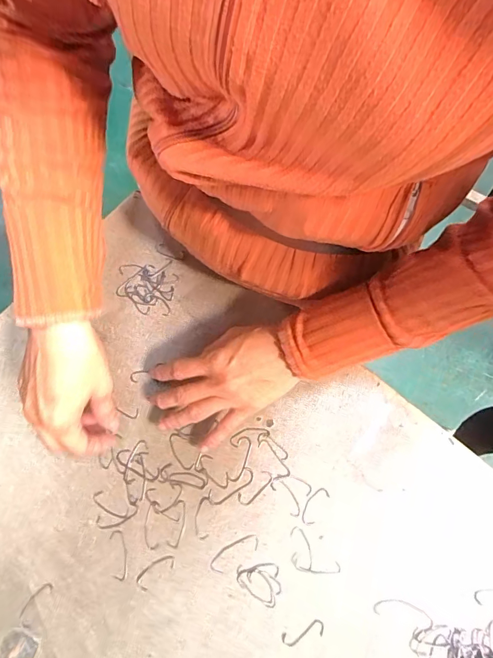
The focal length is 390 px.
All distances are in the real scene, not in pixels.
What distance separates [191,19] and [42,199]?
16.6cm

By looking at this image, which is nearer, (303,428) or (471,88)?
(471,88)

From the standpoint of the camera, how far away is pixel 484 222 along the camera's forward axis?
0.28 meters

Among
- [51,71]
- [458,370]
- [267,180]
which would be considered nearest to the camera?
[267,180]

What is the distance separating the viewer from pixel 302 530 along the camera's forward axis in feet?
1.20

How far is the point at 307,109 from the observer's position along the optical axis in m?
0.17

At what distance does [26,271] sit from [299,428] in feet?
0.90

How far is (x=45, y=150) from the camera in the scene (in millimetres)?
265

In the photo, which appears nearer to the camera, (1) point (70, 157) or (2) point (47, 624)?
(1) point (70, 157)

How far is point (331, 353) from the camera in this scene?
32.5 cm

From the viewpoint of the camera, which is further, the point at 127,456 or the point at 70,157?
the point at 127,456

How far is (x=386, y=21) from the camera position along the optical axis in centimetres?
13.1

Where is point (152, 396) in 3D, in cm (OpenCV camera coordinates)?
(-9.3, 6.7, 39.0)

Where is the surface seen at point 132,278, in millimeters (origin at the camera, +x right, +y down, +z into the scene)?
(-126, -56, 436)

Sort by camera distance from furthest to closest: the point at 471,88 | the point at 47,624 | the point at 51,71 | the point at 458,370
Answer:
1. the point at 458,370
2. the point at 47,624
3. the point at 51,71
4. the point at 471,88

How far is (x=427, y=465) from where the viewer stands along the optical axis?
0.38 m

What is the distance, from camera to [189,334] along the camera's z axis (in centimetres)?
41.9

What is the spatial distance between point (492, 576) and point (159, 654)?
0.30 meters

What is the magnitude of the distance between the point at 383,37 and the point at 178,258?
1.090 feet

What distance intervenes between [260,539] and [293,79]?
1.177ft

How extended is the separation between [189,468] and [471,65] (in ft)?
1.18

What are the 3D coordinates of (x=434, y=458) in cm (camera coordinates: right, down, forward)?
(18.4, 12.6, 38.4)

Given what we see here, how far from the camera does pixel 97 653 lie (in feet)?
1.11
